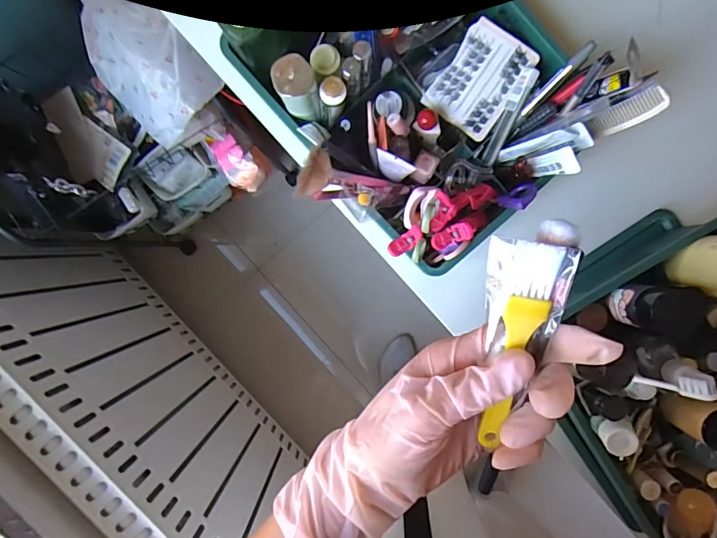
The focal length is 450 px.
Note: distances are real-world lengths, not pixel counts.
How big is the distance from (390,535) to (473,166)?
0.417 meters

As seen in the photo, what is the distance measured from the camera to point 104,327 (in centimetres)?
86.6

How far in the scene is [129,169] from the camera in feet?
2.321

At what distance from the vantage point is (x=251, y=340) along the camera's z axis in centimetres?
137.2

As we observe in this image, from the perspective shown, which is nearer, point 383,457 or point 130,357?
point 383,457

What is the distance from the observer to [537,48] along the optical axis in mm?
420

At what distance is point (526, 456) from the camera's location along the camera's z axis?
233 mm

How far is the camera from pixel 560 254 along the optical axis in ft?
0.680

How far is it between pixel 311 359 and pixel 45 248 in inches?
32.24

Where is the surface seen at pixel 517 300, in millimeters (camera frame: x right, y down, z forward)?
(77, 15, 214)

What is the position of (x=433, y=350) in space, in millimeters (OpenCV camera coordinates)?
(42, 45, 245)

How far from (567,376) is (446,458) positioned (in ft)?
0.268

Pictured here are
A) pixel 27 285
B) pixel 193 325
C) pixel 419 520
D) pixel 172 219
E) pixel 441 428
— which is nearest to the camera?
pixel 441 428

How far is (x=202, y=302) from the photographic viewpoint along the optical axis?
4.175 ft

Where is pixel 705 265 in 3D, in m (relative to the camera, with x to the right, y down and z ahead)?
(0.304, -0.003, 0.383)

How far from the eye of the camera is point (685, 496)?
41.7cm

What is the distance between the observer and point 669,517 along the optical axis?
433 mm

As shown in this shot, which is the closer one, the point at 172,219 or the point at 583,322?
the point at 583,322

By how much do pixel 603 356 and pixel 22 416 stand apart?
2.358 ft

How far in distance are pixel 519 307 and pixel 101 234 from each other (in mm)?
834

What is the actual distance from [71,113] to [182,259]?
1.751ft

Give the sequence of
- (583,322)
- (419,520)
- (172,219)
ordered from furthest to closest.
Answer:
(172,219), (419,520), (583,322)

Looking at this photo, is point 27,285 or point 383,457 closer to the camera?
point 383,457
